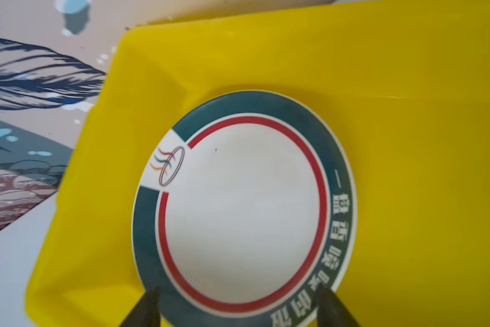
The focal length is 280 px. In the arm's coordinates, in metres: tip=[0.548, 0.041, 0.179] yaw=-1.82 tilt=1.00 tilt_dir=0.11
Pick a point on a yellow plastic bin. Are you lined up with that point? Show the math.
Yellow plastic bin: pixel (476, 95)
Where the gripper would land if it went straight down: (331, 293)
Offset right in the picture ≈ 0.118 m
Offset up in the picture ≈ 0.120 m
Picture right, in the arm's axes = (cos(yaw), sin(yaw)) = (cos(-1.82), sin(-1.82)) = (-0.247, -0.969)
Picture up, in the arm's axes = (-sin(yaw), cos(yaw)) = (0.969, -0.247)
Move = offset right × picture right + offset up × picture up = 0.118 × (-0.247, -0.969) + 0.120 × (0.969, -0.247) = (0.087, -0.144) m
New position = tip + move = (0.548, 0.041) + (0.087, -0.144) = (0.635, -0.103) m
Length of the move = √(0.087² + (-0.144)²) = 0.168 m
Lined up (within 0.02 m)? 0.168 ≥ 0.02, so no
